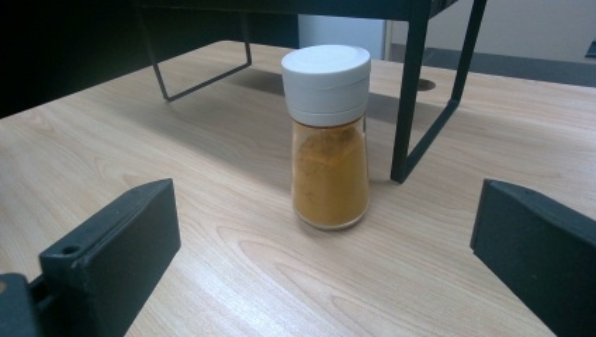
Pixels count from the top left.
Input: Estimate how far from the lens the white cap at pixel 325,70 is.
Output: It's about 19.6 cm away.
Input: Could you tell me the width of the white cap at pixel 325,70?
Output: About 5.8 cm across.
